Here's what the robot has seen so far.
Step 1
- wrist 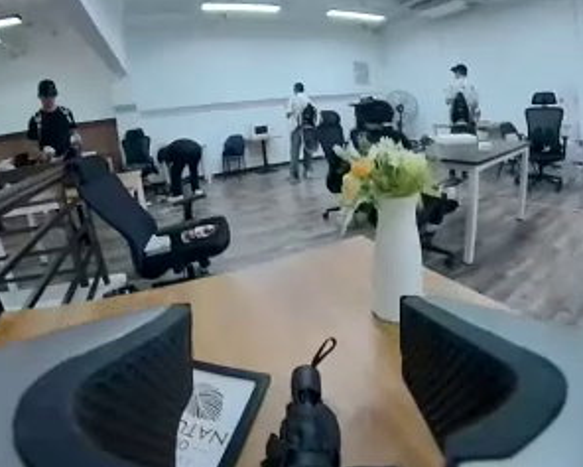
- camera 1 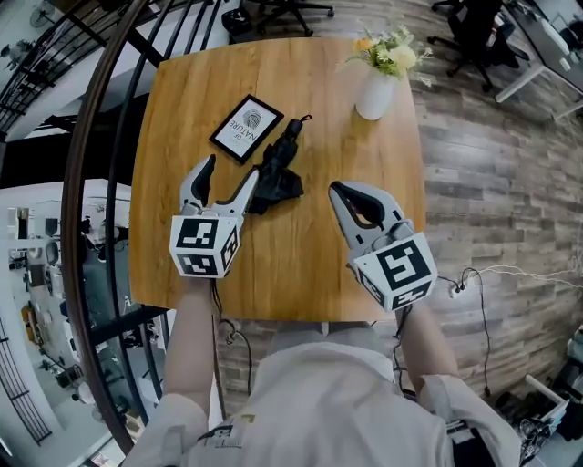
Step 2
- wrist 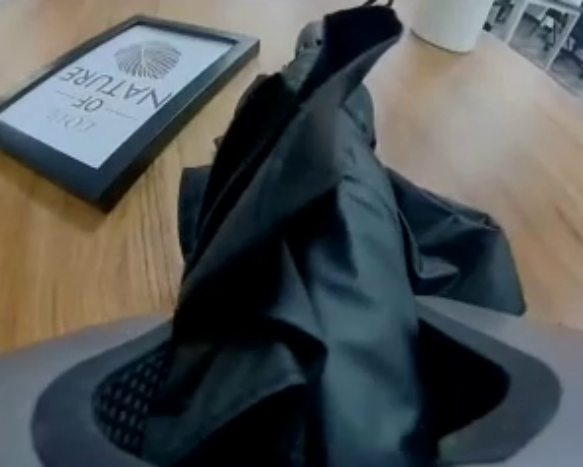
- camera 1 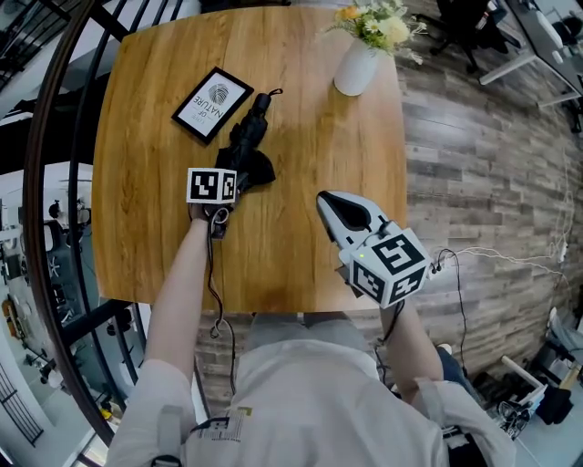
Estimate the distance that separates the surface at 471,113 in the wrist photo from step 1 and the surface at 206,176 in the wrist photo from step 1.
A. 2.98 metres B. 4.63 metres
B
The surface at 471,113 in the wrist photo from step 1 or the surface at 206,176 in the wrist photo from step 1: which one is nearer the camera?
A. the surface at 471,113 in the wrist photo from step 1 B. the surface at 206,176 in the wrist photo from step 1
A
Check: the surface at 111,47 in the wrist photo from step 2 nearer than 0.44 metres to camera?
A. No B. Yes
B
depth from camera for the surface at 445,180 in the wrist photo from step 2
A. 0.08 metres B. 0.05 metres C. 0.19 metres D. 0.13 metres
C
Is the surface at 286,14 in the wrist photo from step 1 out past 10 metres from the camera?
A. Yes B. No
B
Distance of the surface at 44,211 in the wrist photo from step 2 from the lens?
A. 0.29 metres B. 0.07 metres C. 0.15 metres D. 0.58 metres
C
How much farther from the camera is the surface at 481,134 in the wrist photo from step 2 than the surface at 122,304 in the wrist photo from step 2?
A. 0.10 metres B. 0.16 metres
A
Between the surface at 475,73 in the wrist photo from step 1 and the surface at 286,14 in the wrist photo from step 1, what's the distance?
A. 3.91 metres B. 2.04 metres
A
